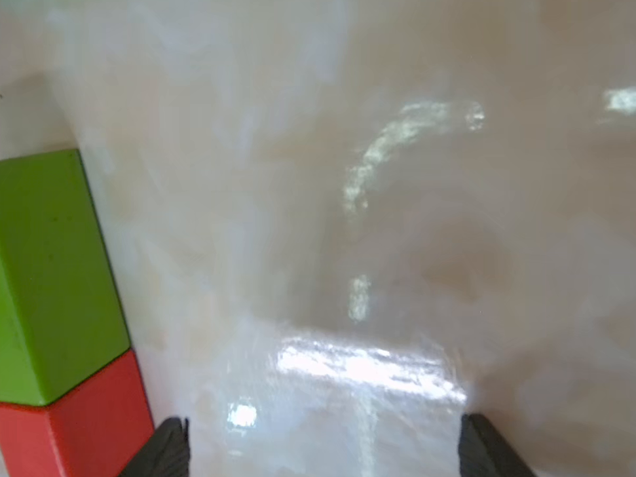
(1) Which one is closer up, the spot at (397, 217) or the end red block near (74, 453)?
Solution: the spot at (397, 217)
